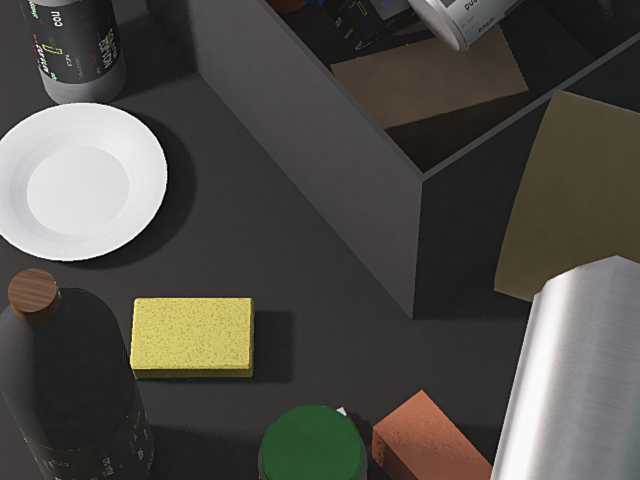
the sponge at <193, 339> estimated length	0.10 metres.
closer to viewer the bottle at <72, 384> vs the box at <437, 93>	The bottle.
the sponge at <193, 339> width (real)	0.07 metres.
